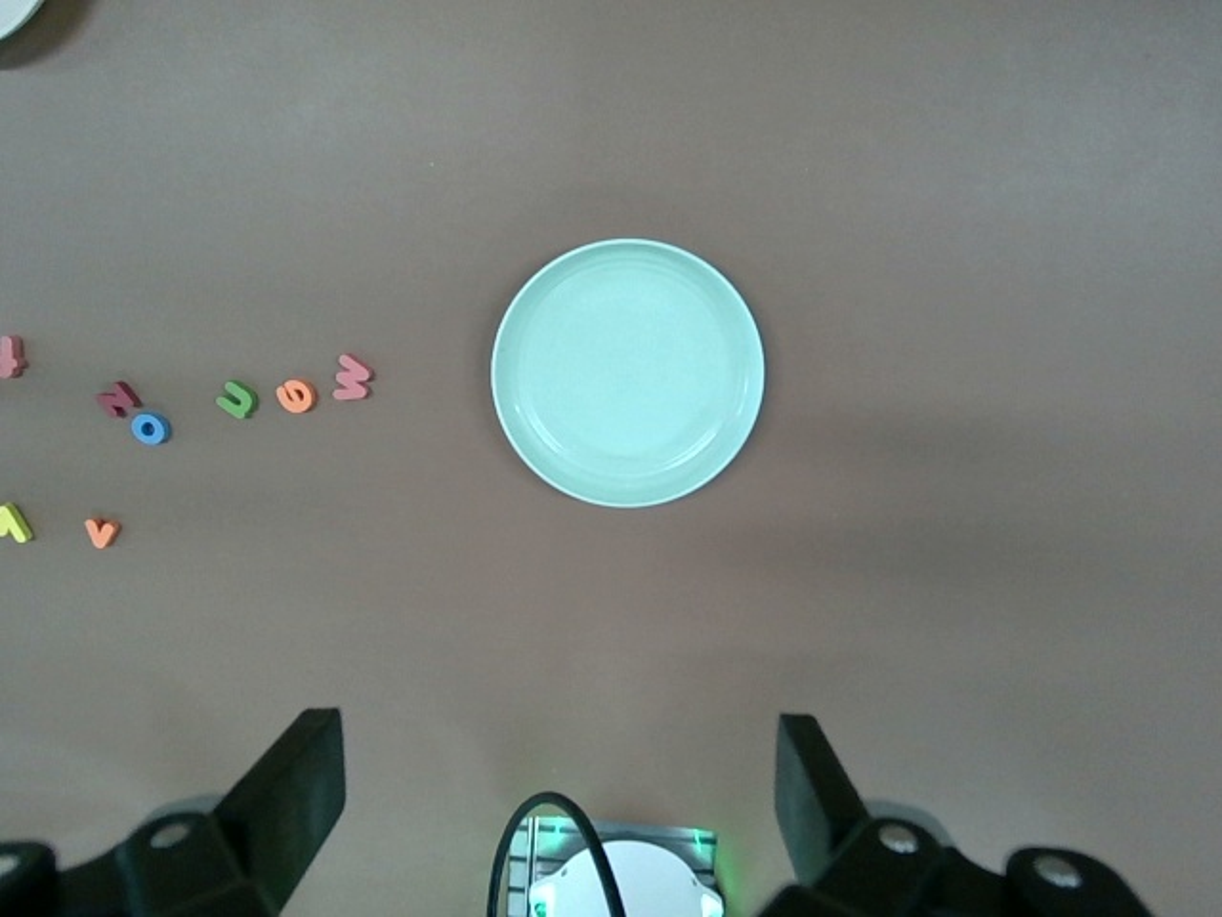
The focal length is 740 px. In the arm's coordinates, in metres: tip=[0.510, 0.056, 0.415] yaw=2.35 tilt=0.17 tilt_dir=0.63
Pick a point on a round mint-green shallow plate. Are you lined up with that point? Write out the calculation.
Round mint-green shallow plate: at (631, 352)
Spot straight below the gripper: (609, 385)
Gap right in the image ≈ 0.016 m
Gap up in the image ≈ 0.025 m
Image right, in the arm's axes = (cos(yaw), sin(yaw)) = (cos(2.35), sin(2.35)) = (-0.703, 0.711)
Image up, in the arm's axes = (-sin(yaw), cos(yaw)) = (-0.711, -0.703)
Move = gap right × image right + gap up × image up = 0.016 × (-0.703, 0.711) + 0.025 × (-0.711, -0.703) = (-0.029, -0.006) m
New position = tip + move = (0.510, 0.056) + (-0.029, -0.006) = (0.481, 0.050) m
Length of the move = √((-0.029)² + (-0.006)²) = 0.030 m
Lined up (within 0.02 m)? 0.030 ≥ 0.02, so no
